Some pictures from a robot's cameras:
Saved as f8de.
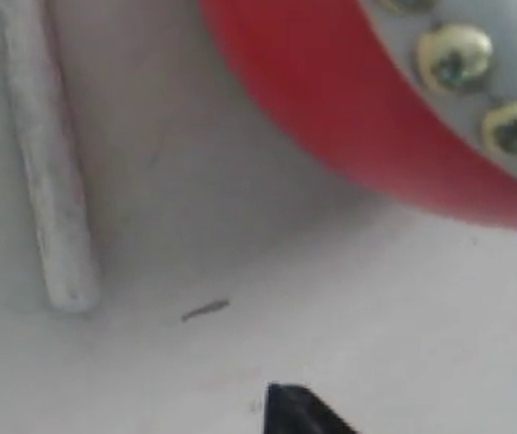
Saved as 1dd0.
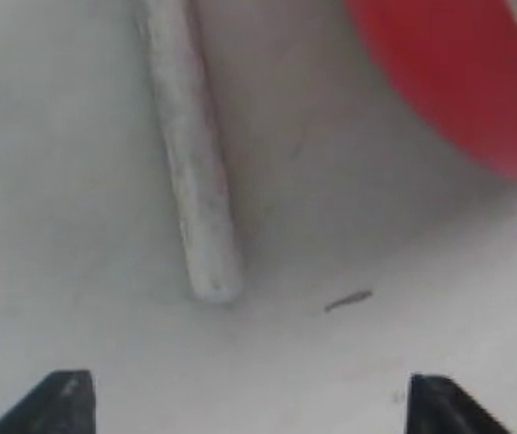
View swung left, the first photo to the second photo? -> Yes
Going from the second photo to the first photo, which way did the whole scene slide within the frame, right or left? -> Left
